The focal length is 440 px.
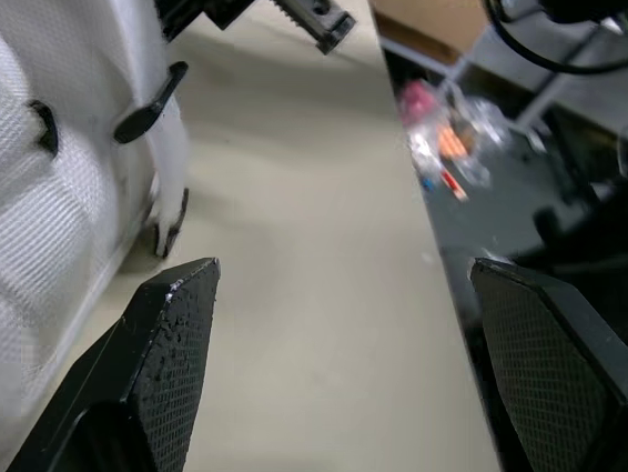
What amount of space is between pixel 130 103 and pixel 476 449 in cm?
15.2

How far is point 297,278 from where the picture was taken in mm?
163

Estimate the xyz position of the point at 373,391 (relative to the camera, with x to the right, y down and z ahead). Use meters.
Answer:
(0.020, 0.052, 0.148)

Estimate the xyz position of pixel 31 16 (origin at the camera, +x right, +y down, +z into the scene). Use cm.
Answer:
(-5.5, -4.3, 8.4)

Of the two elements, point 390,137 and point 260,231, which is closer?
point 260,231

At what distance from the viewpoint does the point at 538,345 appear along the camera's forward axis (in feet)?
0.25

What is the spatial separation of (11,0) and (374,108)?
0.20 meters

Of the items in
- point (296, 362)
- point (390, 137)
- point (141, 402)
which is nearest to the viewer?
point (141, 402)

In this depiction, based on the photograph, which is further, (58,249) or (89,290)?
(89,290)

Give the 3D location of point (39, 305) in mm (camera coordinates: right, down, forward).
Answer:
(-50, 13, 79)

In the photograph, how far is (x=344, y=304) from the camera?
0.16m

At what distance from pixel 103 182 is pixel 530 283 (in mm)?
93

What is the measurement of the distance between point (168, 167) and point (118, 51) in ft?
0.12

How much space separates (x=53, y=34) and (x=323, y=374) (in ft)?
0.39

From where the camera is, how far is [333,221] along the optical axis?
0.621 ft

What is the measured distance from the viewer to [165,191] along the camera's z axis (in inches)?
4.99

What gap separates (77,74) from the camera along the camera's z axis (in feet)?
0.30

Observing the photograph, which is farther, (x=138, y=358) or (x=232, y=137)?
(x=232, y=137)

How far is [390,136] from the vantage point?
250 mm

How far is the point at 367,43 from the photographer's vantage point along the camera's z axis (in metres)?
0.31

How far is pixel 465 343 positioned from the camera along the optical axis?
0.587 ft

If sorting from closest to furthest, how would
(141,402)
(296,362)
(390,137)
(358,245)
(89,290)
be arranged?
(141,402)
(89,290)
(296,362)
(358,245)
(390,137)

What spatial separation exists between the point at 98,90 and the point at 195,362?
0.208 feet
